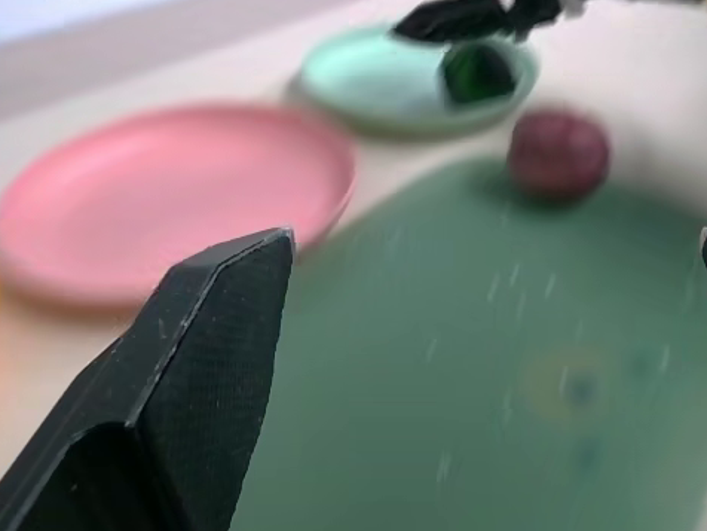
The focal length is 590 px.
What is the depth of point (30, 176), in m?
0.336
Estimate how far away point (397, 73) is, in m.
0.502
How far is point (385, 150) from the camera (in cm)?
40.1
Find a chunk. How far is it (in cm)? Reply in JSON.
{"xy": [474, 75], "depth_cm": 42.7}
